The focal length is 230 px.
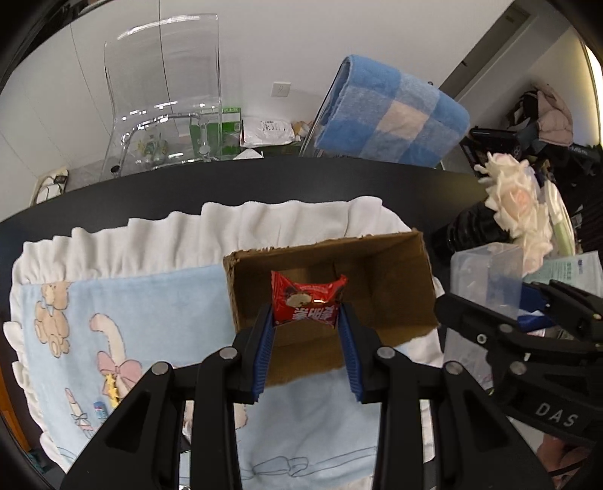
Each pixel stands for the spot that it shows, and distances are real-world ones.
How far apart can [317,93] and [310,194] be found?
2.891ft

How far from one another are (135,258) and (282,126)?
3.269ft

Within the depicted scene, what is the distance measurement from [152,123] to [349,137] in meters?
0.692

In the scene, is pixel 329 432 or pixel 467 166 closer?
pixel 329 432

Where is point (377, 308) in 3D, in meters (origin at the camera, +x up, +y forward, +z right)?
(-0.077, 0.285, 0.091)

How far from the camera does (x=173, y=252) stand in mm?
257

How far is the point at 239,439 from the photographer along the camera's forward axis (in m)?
0.209

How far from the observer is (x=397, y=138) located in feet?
1.708

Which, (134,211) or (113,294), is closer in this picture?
(113,294)

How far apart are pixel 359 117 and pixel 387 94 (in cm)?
8.9

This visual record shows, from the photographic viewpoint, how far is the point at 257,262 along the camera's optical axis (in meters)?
0.191

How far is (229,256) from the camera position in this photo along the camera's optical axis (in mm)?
159

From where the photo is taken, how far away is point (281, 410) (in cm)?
23.5

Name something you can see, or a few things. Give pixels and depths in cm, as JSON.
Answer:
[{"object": "red snack packet", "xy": [307, 301], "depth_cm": 10.2}]

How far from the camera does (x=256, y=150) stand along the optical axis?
1001 millimetres

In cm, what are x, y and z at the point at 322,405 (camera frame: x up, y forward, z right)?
(-20.1, 24.9, 2.0)

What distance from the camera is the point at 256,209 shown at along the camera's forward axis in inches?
11.03

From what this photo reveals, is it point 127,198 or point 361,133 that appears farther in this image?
point 361,133
